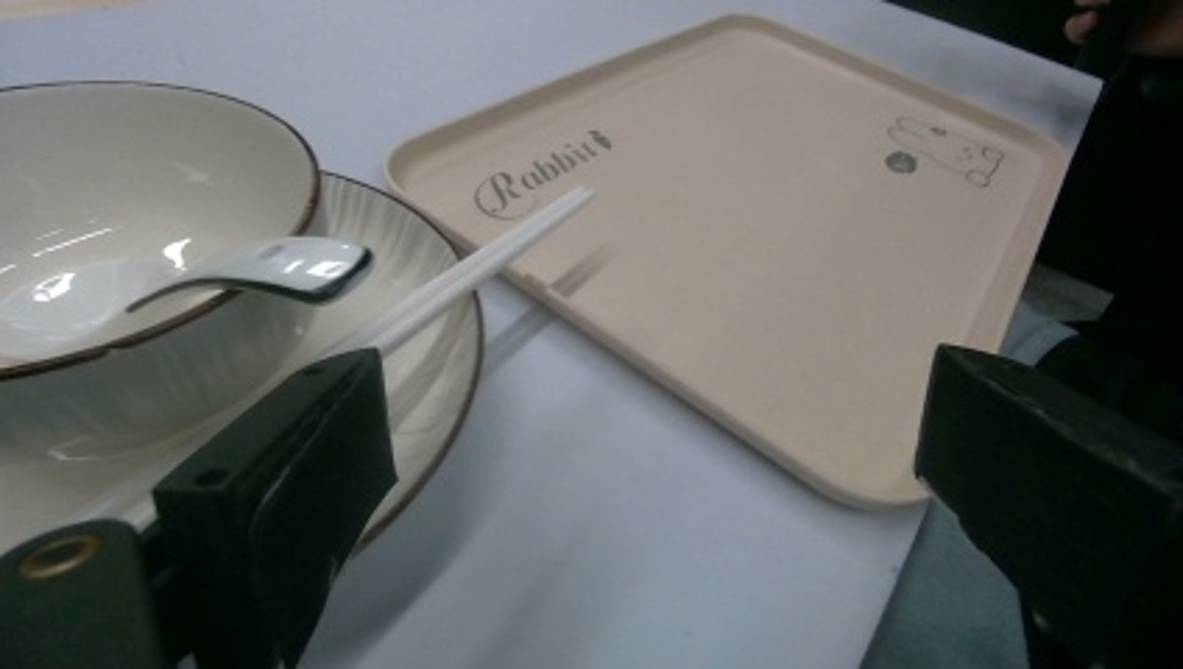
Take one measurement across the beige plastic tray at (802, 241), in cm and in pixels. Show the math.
Actual span ≈ 26.8 cm
Edges: (502, 106), (997, 345)
Apparent span = √((997 - 502)² + (345 - 106)²) = 550 px
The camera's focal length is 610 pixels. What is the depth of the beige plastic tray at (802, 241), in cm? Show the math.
Distance = focal length × actual span / apparent span = 610 × 26.8 / 550 = 29.7 cm
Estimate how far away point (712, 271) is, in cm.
27.4
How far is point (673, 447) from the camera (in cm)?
20.9
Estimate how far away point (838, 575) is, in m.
0.186
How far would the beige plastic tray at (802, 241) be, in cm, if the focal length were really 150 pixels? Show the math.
Distance = focal length × actual span / apparent span = 150 × 26.8 / 550 = 7.3 cm
